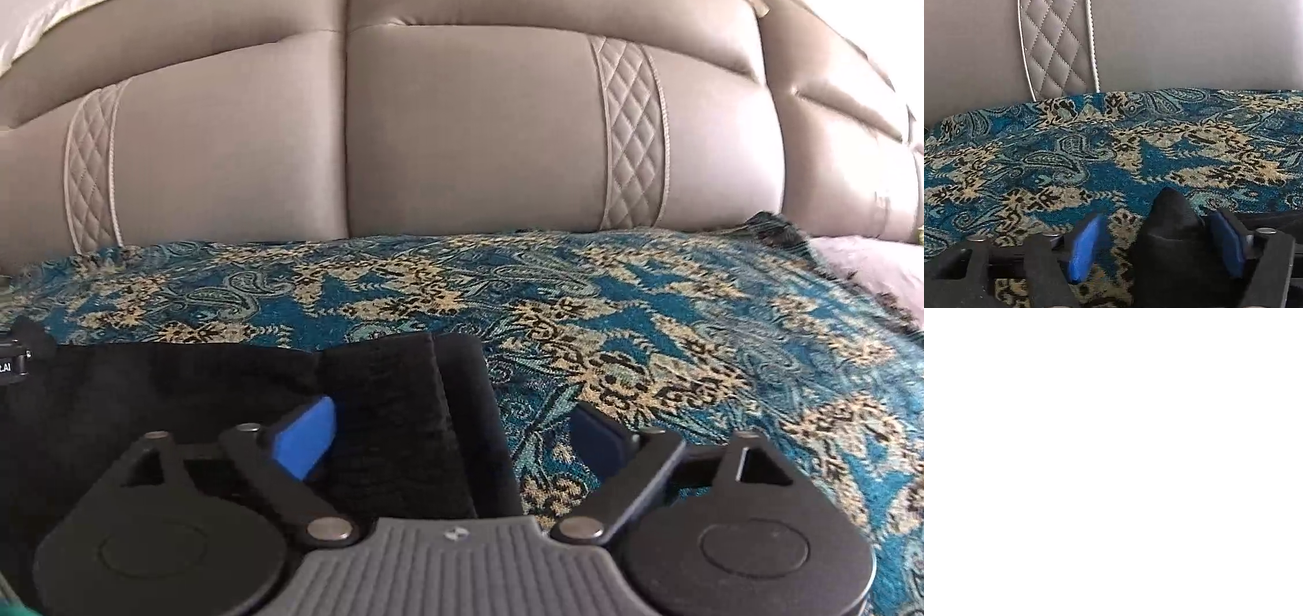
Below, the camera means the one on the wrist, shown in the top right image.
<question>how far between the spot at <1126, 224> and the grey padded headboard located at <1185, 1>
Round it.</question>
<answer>around 11 inches</answer>
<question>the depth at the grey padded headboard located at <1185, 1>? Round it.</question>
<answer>around 13 inches</answer>
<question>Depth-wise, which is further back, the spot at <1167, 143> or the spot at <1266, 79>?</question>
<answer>the spot at <1266, 79></answer>
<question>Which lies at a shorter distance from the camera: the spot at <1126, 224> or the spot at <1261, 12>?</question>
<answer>the spot at <1126, 224></answer>
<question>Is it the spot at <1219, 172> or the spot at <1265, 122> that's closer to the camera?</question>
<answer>the spot at <1219, 172></answer>
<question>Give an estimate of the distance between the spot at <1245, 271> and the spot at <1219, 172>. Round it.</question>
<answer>around 5 inches</answer>
